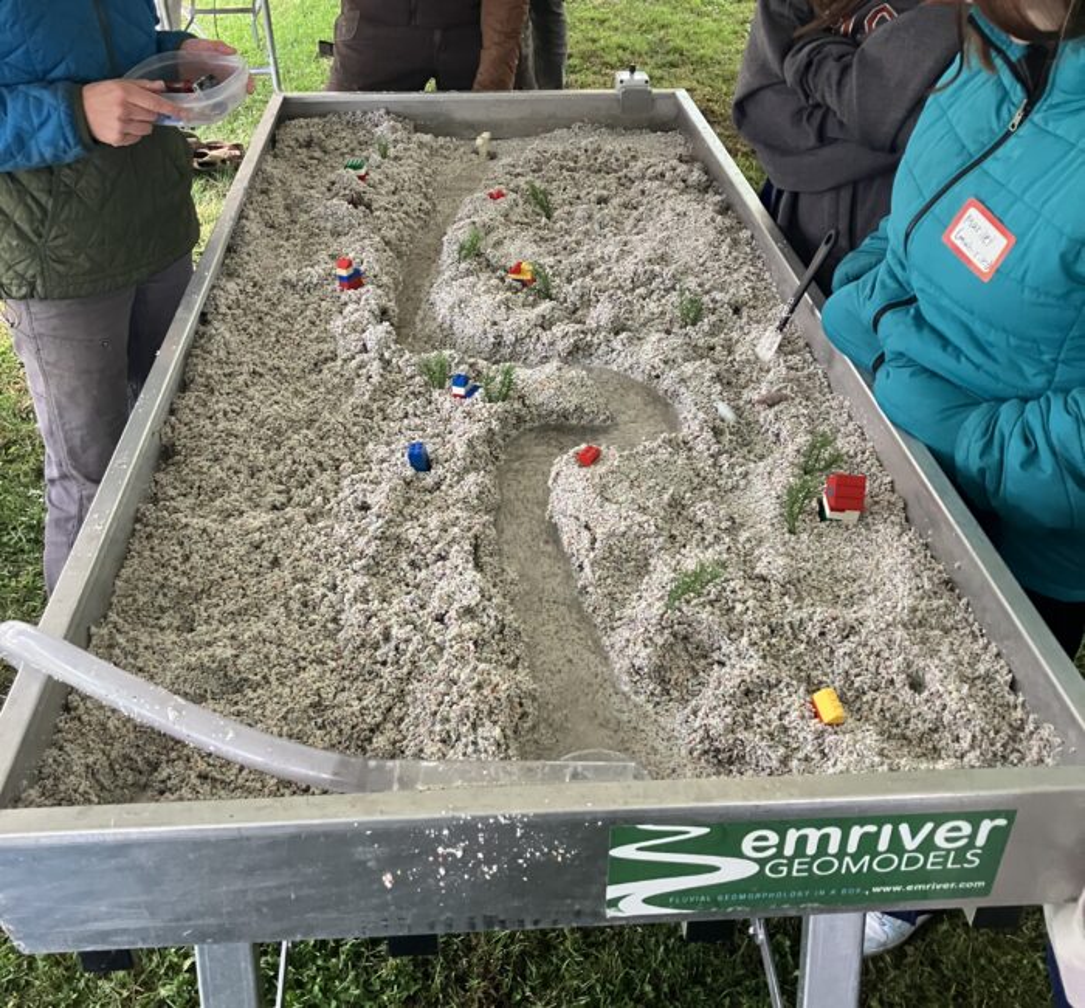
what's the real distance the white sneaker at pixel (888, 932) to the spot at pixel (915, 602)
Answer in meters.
0.55 meters

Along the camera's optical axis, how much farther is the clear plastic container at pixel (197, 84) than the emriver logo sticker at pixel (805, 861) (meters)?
0.73 meters

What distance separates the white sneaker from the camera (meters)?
2.00 meters

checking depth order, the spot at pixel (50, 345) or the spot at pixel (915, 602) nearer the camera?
the spot at pixel (915, 602)

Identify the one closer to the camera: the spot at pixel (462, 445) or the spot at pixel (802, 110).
the spot at pixel (462, 445)

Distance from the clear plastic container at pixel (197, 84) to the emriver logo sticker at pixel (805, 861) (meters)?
1.30 meters

